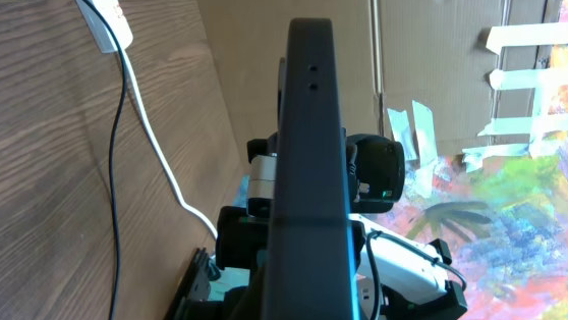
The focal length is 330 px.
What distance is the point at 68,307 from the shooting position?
1.241 ft

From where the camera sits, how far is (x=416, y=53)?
0.848 meters

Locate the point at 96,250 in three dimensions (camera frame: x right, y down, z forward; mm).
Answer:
(-241, 116, 427)

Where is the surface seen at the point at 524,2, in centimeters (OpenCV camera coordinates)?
(57.2, -37.4, 76.5)

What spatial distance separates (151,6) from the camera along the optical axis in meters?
0.617

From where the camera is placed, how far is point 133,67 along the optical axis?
1.795 ft

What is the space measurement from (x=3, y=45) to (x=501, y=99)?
1.034m

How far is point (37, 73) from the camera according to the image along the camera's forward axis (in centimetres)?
37.0

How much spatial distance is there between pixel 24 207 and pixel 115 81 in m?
0.230

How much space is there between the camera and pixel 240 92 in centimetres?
94.5

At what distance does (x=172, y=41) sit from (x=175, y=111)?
15.0cm

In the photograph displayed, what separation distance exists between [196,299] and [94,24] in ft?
1.642

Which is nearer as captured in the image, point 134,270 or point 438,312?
point 438,312

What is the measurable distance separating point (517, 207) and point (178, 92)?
108.3 cm

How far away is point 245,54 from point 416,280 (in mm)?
709

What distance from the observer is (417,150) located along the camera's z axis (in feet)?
3.234

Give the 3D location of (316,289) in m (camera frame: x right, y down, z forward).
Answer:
(0.006, 0.024, 0.062)

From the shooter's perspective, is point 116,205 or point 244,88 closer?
point 116,205

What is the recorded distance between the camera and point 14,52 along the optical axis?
13.67 inches

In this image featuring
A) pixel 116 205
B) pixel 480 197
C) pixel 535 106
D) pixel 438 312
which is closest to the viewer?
pixel 438 312

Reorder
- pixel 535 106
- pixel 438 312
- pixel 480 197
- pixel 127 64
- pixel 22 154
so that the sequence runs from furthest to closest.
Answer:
pixel 480 197 > pixel 535 106 > pixel 127 64 > pixel 438 312 > pixel 22 154

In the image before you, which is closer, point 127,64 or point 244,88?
point 127,64

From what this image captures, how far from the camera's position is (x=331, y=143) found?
83mm
